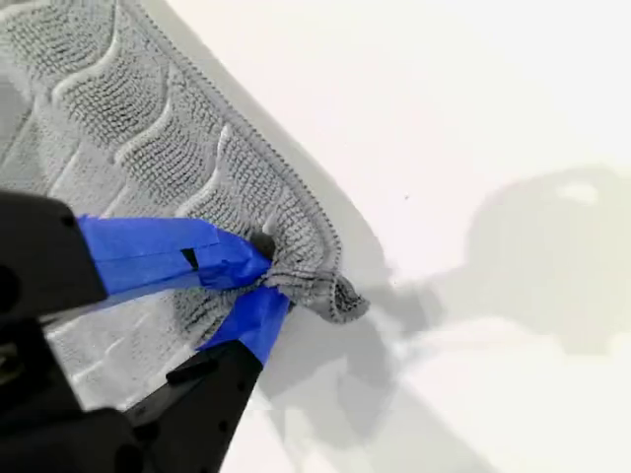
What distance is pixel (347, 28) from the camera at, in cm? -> Around 14.7 centimeters.
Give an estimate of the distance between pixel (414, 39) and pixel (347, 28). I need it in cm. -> Roughly 2.3 centimeters in a straight line.
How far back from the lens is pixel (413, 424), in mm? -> It's 179 millimeters away.
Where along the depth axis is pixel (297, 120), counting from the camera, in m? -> The camera is 0.162 meters from pixel (297, 120).
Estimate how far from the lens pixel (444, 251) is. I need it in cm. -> Estimated at 15.7 centimeters.
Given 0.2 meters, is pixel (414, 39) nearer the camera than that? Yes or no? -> yes
